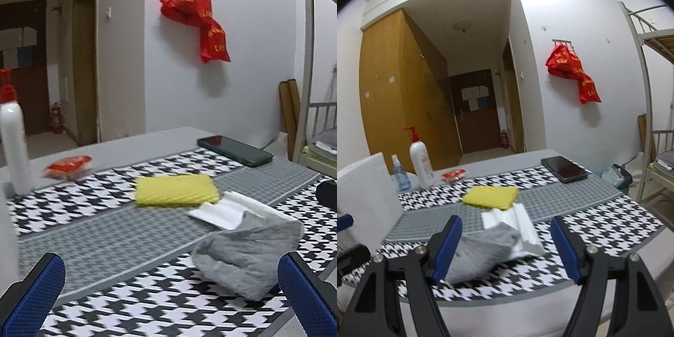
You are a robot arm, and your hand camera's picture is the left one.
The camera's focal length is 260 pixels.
Longest side of the yellow sponge at pixel (174, 190) — how long (centimetres)? -> 11.6
depth of the yellow sponge at pixel (174, 190)
(in centimetres) -> 35.6
Guess how far the white folded cloth at pixel (224, 210) is from the lens. (in centimetres) -> 31.5
